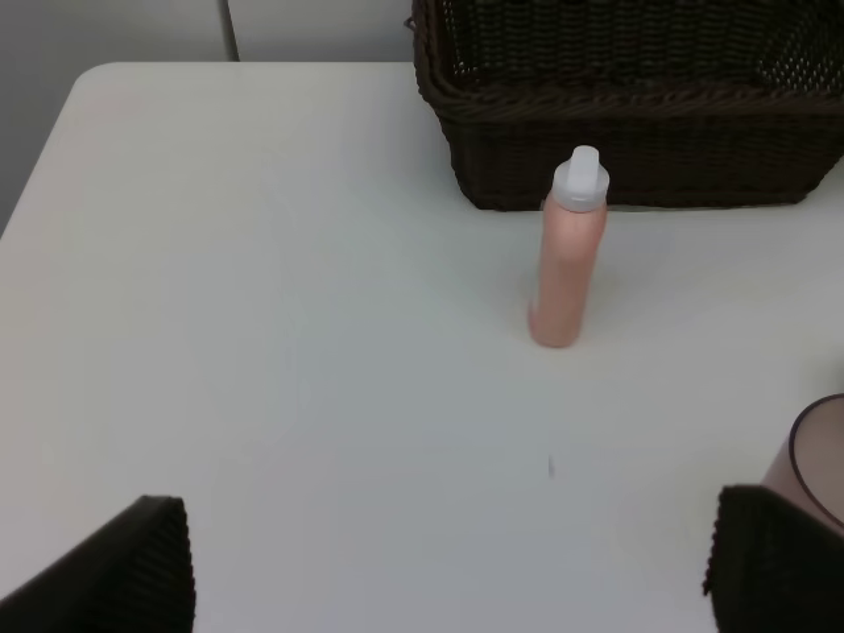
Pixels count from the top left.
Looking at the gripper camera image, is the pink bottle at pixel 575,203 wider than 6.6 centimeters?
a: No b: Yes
a

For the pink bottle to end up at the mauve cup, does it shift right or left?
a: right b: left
a

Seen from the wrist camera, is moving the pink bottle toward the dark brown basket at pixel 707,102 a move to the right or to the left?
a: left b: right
b

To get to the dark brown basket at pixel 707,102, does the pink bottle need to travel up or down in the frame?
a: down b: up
b

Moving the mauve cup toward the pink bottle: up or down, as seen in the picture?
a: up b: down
a

